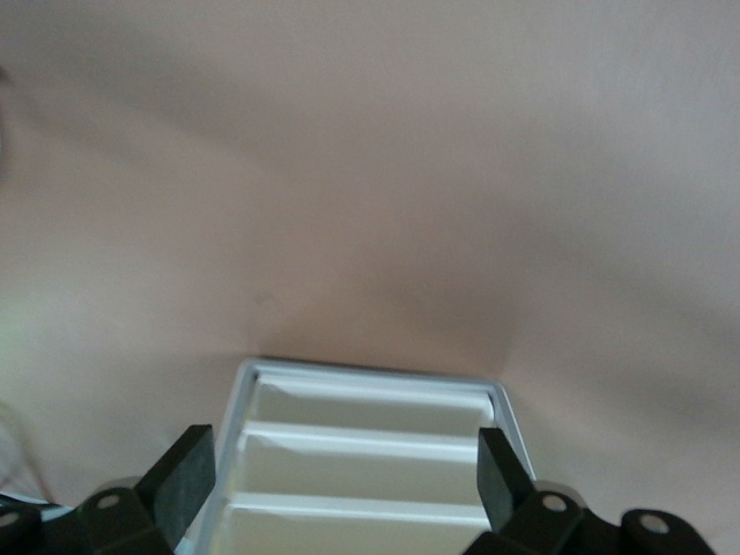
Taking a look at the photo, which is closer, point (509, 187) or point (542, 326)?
point (509, 187)

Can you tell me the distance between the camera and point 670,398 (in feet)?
1.712

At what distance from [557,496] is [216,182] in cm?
34.3

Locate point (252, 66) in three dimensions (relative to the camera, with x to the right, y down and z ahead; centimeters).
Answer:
(-8.7, -15.5, 32.1)

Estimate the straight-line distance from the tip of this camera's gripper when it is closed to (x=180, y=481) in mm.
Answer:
59

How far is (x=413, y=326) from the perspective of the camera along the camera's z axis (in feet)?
1.505

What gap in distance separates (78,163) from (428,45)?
29.1cm

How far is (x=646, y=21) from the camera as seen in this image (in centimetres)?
30.5

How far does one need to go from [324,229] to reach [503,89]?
182 mm

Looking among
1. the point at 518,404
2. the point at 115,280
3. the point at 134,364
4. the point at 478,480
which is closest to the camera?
the point at 478,480

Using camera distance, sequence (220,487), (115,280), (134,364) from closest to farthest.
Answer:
1. (220,487)
2. (115,280)
3. (134,364)

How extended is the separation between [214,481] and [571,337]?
1.345 feet

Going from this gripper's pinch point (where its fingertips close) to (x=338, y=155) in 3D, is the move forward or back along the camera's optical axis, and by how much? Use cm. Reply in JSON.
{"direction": "forward", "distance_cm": 19.3}

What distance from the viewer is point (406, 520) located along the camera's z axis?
1.227 ft

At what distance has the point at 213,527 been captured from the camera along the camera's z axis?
0.329m

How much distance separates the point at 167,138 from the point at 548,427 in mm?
519

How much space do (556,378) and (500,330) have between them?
10.4 centimetres

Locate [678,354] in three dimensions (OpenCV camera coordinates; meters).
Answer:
(0.330, 0.078, 0.481)

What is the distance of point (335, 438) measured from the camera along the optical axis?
41.7cm

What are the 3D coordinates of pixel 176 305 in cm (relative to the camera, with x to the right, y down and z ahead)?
(-19.6, 2.3, 44.4)

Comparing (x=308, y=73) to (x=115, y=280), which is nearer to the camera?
(x=308, y=73)

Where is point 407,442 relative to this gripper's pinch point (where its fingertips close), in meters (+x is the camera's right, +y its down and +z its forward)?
(0.042, 0.089, 0.258)

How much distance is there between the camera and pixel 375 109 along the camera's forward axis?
337mm

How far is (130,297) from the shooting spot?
0.439 metres

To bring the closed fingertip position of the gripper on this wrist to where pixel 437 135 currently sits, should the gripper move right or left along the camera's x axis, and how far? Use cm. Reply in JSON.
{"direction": "right", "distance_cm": 6.0}

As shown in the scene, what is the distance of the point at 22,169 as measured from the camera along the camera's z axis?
0.364 m

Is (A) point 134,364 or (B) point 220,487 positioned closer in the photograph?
(B) point 220,487
